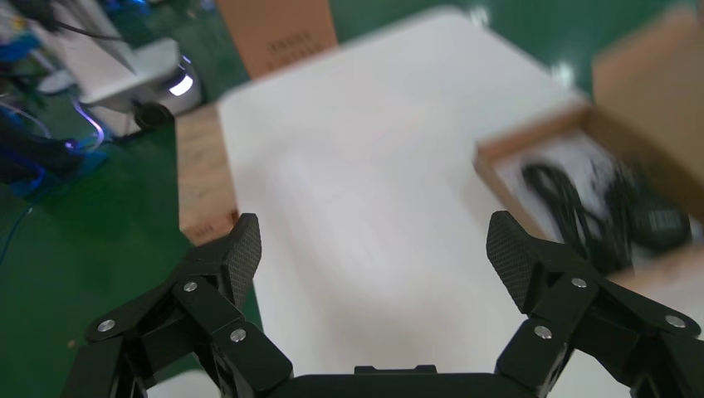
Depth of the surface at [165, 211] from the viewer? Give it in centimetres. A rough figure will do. Looks like 164 cm.
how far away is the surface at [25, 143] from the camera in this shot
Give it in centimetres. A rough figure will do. 178 cm from the camera.
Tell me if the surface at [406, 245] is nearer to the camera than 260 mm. No
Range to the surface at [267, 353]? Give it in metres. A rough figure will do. 0.08 m.
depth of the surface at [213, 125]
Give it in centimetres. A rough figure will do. Roughly 176 cm from the viewpoint.
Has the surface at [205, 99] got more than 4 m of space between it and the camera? No
